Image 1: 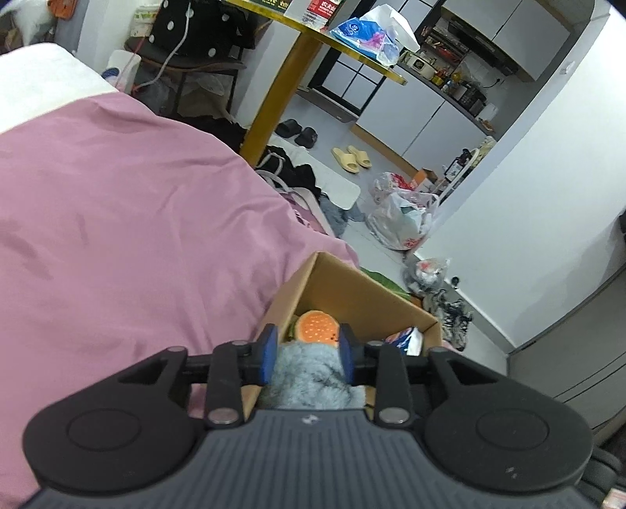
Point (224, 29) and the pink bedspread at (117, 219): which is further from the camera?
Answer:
Point (224, 29).
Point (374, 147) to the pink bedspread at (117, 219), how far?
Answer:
229.7 cm.
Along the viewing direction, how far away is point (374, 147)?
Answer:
224.5 cm.
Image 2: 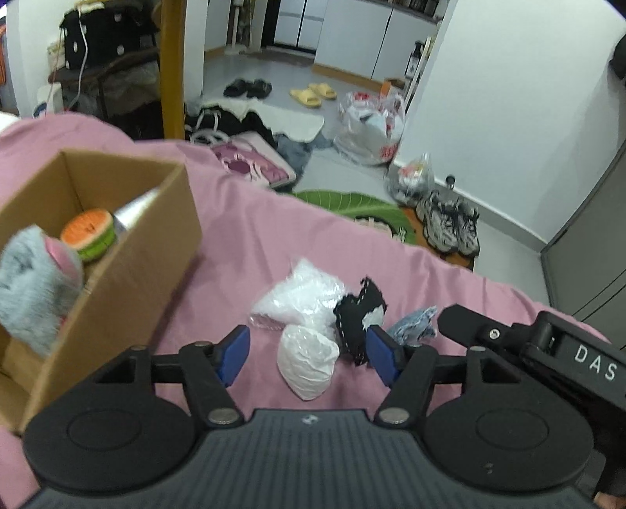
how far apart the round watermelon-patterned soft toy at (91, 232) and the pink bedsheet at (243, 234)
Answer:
14.1 cm.
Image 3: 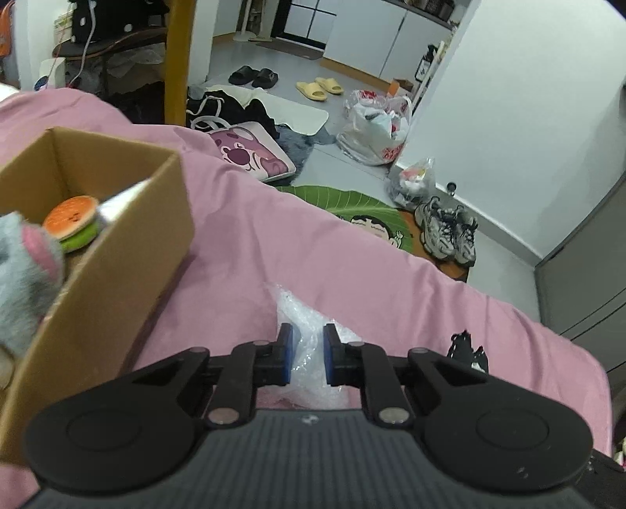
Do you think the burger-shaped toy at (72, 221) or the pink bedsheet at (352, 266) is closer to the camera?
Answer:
The burger-shaped toy.
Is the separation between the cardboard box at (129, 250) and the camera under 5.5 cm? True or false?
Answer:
False.
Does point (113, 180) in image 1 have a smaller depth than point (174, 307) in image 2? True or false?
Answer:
False.
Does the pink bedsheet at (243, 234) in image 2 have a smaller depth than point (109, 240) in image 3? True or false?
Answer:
False.
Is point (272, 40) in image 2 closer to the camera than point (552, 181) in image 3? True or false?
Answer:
False.
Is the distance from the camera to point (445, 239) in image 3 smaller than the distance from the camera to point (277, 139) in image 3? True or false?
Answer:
True.
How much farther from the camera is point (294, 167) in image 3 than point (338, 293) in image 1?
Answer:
67.0 cm.
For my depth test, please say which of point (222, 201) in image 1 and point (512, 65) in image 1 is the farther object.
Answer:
Point (512, 65) in image 1.
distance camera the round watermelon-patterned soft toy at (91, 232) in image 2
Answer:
19.8 cm.
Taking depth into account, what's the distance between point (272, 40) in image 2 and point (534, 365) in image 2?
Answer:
315.3 cm.
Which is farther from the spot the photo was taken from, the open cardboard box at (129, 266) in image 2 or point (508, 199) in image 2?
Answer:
Point (508, 199) in image 2.
